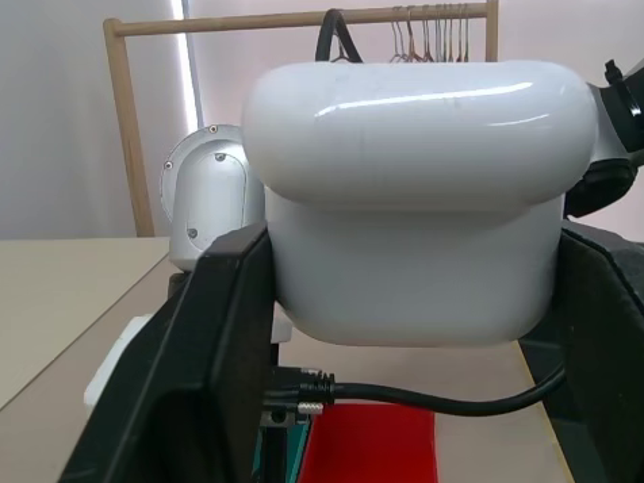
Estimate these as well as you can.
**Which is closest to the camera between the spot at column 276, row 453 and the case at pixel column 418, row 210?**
the case at pixel column 418, row 210

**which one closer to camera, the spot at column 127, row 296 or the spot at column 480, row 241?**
the spot at column 480, row 241

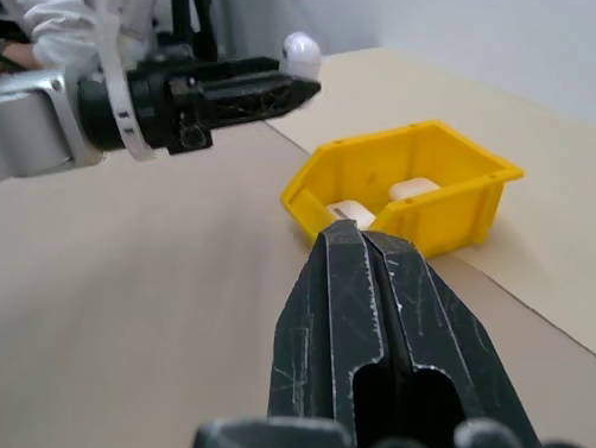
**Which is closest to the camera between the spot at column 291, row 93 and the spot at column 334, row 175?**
the spot at column 291, row 93

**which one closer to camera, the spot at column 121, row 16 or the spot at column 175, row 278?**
the spot at column 121, row 16

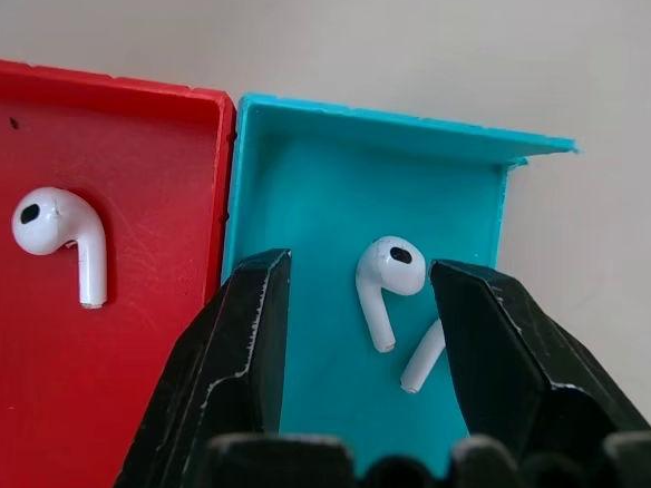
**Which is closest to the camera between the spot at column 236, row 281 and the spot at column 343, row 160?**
the spot at column 236, row 281

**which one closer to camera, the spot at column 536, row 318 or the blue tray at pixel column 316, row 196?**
the spot at column 536, row 318

